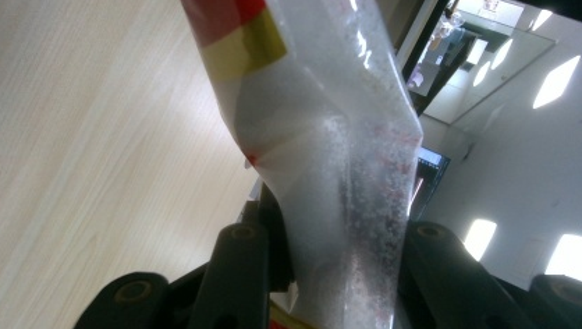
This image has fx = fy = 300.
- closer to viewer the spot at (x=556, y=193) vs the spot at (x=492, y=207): the spot at (x=556, y=193)
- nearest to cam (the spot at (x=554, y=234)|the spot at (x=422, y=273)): the spot at (x=422, y=273)
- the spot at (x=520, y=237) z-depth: 8.9 ft
